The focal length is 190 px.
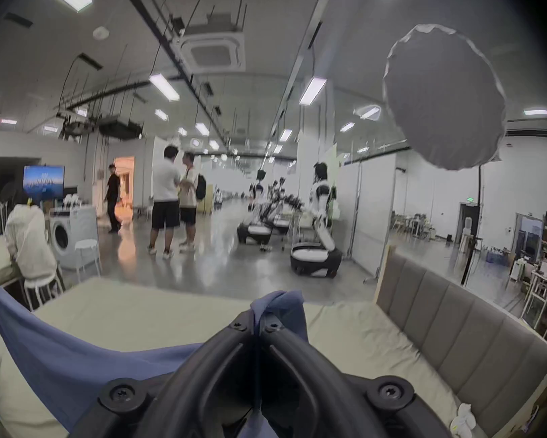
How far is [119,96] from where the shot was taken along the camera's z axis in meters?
4.899

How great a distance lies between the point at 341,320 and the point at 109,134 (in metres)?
8.275

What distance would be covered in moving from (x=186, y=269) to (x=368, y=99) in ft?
27.422

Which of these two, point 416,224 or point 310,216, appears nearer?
point 310,216

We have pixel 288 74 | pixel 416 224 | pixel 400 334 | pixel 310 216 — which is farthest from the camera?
pixel 416 224

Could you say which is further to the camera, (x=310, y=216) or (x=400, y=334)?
(x=310, y=216)

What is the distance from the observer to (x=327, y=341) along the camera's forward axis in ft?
2.386

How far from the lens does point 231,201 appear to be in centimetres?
785.7

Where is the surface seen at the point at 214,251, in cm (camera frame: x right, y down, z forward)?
(-108.5, 58.7, 335.6)

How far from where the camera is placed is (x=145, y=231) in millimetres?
4377

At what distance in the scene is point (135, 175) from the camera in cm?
605.3

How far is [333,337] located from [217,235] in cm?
417.0

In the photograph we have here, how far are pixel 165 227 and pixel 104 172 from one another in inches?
247.15

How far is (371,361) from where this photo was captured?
22.82 inches

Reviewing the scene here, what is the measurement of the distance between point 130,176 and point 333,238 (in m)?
7.675

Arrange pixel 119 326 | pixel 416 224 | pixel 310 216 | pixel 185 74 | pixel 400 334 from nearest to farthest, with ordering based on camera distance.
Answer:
pixel 119 326 < pixel 400 334 < pixel 310 216 < pixel 185 74 < pixel 416 224

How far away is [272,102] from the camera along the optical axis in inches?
273.82

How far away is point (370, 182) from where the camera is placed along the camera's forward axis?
288.6cm

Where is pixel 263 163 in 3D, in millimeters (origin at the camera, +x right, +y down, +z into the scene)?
(-414, -2376, 8041)

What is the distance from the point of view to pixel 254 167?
8130 mm

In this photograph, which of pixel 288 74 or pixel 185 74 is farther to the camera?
pixel 288 74

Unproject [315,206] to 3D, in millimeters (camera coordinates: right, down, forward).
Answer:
(576, -170, 2601)

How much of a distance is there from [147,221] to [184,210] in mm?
3734
